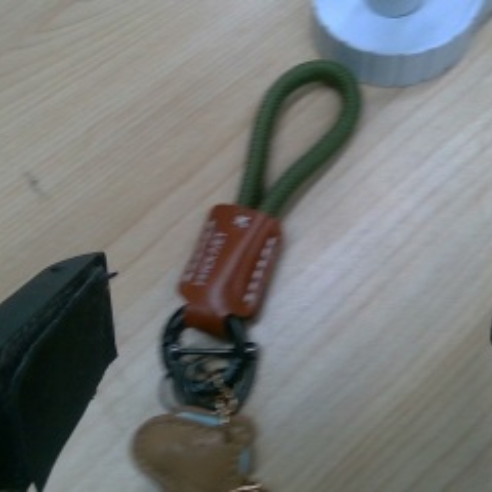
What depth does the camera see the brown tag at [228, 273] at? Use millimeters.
That's 131 mm.
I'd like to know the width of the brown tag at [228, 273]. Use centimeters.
About 2.5 cm across.
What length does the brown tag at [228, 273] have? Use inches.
That's around 1.5 in.
